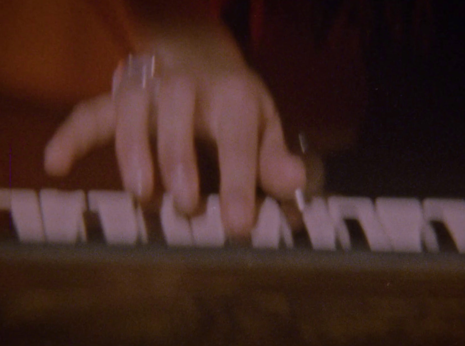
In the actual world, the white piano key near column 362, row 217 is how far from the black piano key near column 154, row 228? 103 mm
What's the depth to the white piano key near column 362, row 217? 337 mm
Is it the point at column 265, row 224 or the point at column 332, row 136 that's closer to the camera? the point at column 265, row 224
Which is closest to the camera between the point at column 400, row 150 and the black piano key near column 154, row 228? the black piano key near column 154, row 228
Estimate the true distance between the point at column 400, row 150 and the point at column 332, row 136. 40 mm
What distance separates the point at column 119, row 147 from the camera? 358 mm
